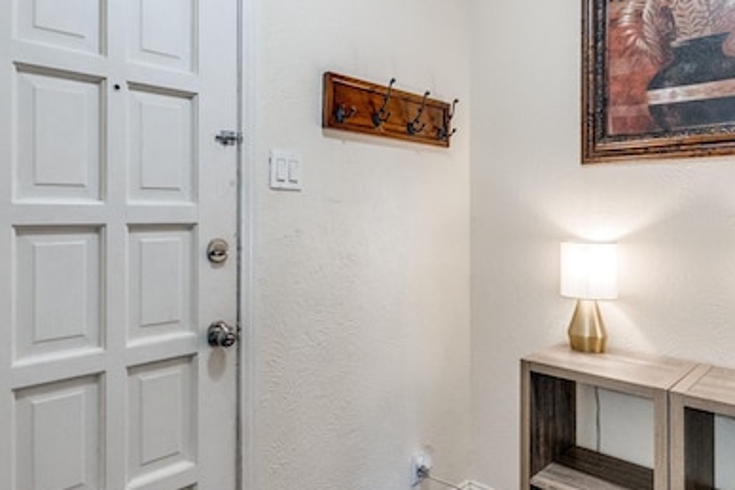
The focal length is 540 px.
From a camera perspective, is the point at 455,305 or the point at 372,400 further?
the point at 455,305

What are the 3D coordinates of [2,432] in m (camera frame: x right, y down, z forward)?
(-0.78, 0.40, 1.10)

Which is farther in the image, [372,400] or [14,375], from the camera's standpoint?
[372,400]

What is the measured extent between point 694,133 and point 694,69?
0.20m

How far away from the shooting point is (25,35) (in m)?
1.09

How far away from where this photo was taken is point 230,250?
1.47 meters

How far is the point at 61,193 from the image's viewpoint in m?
1.16

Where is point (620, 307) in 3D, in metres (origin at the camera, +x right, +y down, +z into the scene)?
(0.87, 0.21, 1.94)

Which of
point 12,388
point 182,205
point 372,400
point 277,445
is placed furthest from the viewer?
point 372,400

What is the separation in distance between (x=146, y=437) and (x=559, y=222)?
62.2 inches

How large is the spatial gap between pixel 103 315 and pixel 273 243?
518mm

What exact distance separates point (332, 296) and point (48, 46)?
3.50ft

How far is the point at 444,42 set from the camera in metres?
2.17

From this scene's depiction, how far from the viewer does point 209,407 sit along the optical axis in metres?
1.45

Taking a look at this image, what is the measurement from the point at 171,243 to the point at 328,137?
630mm

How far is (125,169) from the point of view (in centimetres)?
125

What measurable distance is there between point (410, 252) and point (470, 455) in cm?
96

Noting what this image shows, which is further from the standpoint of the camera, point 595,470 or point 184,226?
point 595,470

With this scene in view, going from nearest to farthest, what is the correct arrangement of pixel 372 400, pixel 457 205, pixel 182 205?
1. pixel 182 205
2. pixel 372 400
3. pixel 457 205

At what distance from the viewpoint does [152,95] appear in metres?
1.30

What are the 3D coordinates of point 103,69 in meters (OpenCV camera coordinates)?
(-0.62, -0.41, 1.19)

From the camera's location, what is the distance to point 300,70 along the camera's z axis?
1.63 m

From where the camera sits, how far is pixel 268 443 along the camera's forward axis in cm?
160
